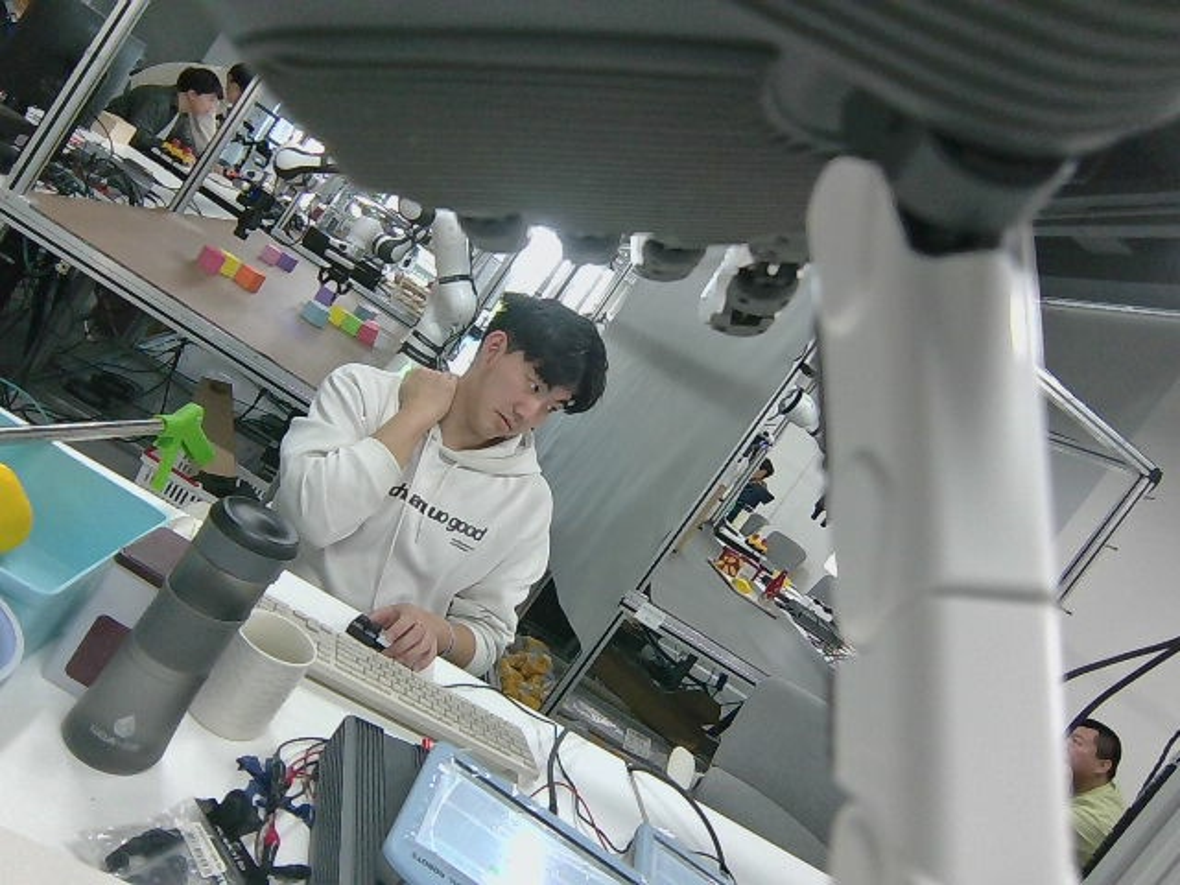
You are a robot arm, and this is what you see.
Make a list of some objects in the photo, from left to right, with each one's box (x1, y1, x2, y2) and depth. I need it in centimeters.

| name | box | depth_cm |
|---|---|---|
| light blue plastic bin | [0, 433, 168, 655] | 85.9 |
| yellow object | [0, 463, 33, 553] | 76.2 |
| gray water bottle | [61, 496, 299, 774] | 67.1 |
| beige keyboard | [258, 597, 540, 784] | 100.7 |
| blue-white electronic device | [382, 745, 645, 885] | 74.2 |

